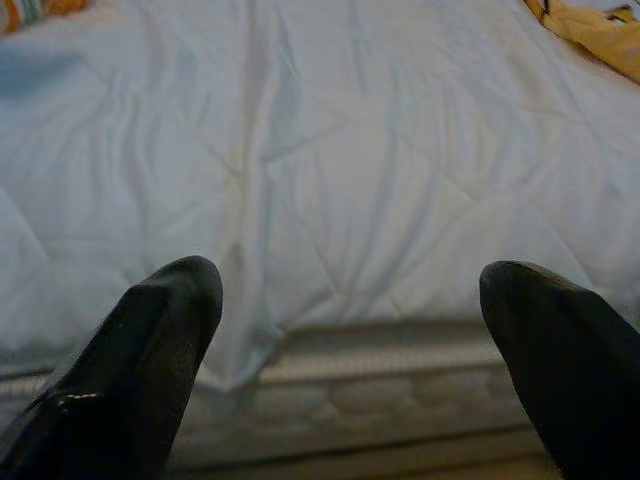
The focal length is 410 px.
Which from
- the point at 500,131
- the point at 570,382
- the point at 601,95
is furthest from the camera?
the point at 601,95

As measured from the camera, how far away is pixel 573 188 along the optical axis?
0.329 meters

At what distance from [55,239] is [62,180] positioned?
40 mm

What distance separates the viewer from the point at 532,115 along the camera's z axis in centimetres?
36.6

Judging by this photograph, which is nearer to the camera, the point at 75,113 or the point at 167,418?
the point at 167,418

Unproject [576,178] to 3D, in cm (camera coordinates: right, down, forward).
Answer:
(21.5, -4.7, 33.4)

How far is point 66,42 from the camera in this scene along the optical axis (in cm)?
32.9

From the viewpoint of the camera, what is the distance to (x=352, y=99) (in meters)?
0.343

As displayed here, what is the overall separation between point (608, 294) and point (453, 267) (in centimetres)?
14.1

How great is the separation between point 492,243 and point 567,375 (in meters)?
0.249

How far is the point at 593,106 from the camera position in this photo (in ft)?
1.269

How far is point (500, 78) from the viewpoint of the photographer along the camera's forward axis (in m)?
0.396

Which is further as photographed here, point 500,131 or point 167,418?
point 500,131

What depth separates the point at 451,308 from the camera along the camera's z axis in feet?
0.977

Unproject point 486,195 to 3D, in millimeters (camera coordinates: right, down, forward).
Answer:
(131, -31, 314)

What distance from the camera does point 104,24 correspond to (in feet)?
1.160

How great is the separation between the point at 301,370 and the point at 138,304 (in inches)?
9.93

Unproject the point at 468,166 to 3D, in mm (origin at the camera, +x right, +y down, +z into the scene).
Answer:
(120, -55, 323)

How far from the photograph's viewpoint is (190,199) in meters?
0.260

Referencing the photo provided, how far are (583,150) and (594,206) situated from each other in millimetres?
56

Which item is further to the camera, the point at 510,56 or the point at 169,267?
the point at 510,56

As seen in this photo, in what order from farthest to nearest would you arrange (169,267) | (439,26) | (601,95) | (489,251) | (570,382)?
(439,26)
(601,95)
(489,251)
(169,267)
(570,382)

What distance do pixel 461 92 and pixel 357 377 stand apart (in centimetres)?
27.1
